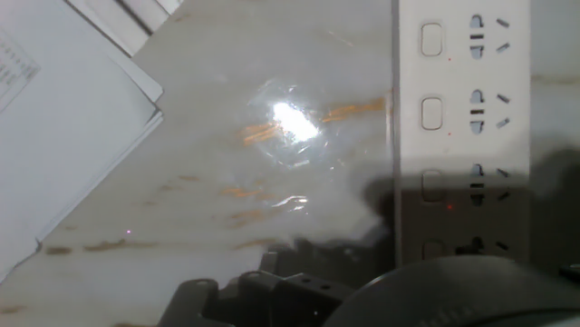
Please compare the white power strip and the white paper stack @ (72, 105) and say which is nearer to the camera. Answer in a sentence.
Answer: Of the white paper stack @ (72, 105) and the white power strip, the one nearer the lens is the white power strip.
